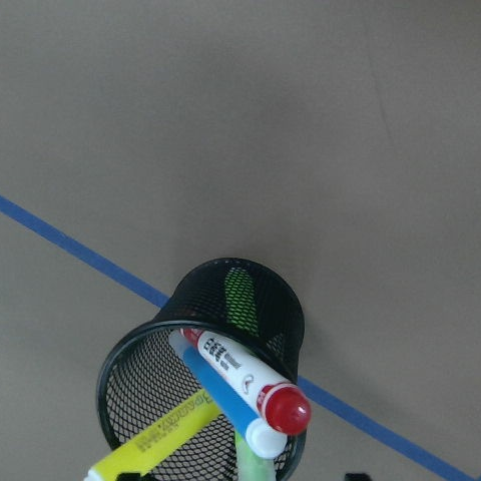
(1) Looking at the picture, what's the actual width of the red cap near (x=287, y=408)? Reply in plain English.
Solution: Around 1.4cm, I'd say.
